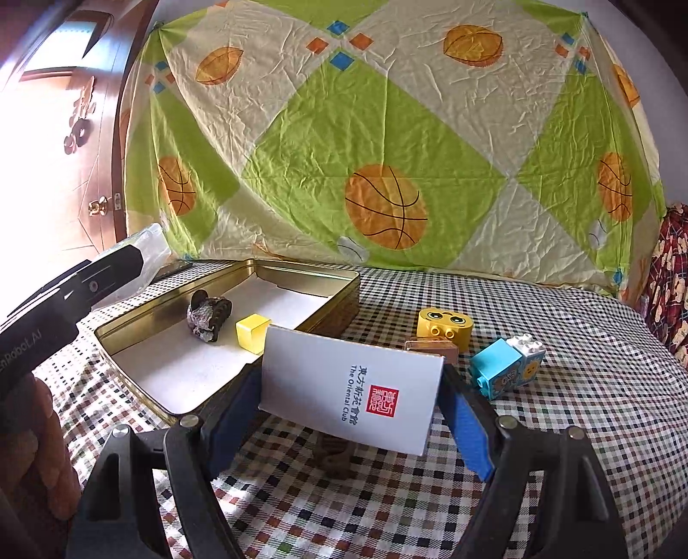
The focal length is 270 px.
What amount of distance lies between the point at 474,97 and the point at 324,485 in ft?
1.934

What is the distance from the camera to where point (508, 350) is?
19.3 cm

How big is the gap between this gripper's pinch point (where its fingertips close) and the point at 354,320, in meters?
0.208

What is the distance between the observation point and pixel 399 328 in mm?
317

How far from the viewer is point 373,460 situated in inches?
5.84

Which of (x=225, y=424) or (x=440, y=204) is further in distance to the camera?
(x=440, y=204)

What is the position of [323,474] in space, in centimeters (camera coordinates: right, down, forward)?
(-1.5, 11.2, 13.9)

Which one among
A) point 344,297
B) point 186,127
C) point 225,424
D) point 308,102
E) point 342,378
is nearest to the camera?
point 225,424

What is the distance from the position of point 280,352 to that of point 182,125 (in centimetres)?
69.3

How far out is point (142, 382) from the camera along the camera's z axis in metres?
0.185

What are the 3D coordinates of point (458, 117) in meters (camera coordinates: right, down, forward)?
(0.204, -0.327, 0.372)

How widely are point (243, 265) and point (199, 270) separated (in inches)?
8.86

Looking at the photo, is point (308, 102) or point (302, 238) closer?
point (308, 102)

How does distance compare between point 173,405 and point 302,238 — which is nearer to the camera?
point 173,405

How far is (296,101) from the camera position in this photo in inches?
16.18

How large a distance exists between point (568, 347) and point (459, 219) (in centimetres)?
29.6

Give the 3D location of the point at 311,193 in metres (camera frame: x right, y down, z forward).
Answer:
(-0.069, -0.199, 0.483)

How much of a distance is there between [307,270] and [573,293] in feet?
1.727

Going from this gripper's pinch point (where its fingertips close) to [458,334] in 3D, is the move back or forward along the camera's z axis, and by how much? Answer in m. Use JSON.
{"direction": "forward", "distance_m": 0.127}

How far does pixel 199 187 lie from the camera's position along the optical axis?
20.61 inches

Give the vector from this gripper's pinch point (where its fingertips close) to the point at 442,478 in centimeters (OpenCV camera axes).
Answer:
(5.9, 7.9, 0.1)

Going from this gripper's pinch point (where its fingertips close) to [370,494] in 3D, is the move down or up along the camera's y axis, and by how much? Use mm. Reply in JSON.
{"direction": "down", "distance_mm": 81}

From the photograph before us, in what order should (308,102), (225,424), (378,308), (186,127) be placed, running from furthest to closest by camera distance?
1. (186,127)
2. (308,102)
3. (378,308)
4. (225,424)

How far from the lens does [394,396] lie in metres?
0.092

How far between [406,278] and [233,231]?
0.401m

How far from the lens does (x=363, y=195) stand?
0.465 meters

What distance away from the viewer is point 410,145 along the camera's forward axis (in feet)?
1.352
